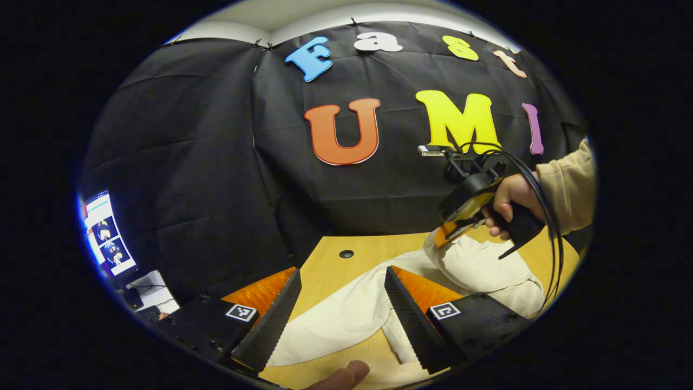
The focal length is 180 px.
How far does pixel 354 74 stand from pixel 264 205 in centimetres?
78.0

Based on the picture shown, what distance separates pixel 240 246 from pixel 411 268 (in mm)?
719

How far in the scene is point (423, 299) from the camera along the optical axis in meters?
0.08

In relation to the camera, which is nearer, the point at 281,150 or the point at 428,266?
the point at 428,266

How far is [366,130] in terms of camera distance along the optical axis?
0.61 metres

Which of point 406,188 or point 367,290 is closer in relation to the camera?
point 367,290

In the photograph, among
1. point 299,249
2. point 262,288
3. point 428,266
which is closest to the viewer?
point 262,288

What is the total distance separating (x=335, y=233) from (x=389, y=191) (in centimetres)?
32.9

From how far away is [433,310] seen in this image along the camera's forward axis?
64 mm

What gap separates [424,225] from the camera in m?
0.66

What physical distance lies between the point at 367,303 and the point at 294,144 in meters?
0.69

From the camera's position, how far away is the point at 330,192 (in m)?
0.71

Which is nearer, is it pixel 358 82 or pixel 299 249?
pixel 358 82

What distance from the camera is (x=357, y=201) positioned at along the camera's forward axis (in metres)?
0.69

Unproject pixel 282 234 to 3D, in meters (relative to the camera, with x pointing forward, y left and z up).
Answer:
(0.826, 0.317, -0.199)

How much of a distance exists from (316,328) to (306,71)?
1031 mm

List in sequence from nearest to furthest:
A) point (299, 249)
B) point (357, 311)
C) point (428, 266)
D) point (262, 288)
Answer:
point (262, 288), point (357, 311), point (428, 266), point (299, 249)

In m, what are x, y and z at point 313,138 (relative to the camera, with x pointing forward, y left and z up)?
(0.663, 0.127, 0.283)

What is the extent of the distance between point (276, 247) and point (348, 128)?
0.72 metres

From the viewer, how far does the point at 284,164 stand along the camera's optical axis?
0.69 m

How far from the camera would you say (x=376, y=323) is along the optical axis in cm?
26.7

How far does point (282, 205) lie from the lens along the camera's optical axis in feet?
2.61

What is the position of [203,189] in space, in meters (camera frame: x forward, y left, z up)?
(0.544, 0.588, 0.050)
